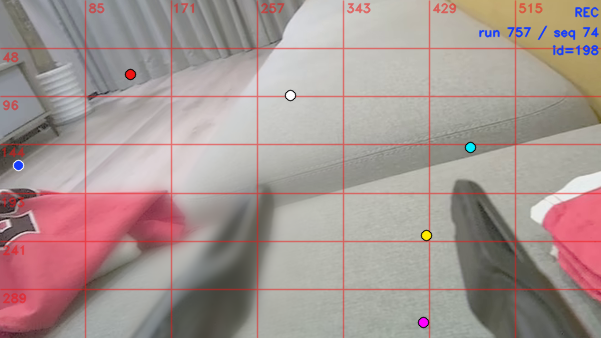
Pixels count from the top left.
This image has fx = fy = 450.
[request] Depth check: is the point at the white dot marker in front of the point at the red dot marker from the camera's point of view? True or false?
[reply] True
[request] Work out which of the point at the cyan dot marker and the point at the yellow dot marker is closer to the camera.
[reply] The point at the yellow dot marker
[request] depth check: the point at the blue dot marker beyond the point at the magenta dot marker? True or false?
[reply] True
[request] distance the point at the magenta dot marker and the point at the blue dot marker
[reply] Approx. 283.4 centimeters
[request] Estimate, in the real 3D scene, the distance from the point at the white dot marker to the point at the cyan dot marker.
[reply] Approx. 32.7 centimeters
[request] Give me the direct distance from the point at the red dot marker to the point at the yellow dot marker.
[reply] Approx. 392.7 centimeters
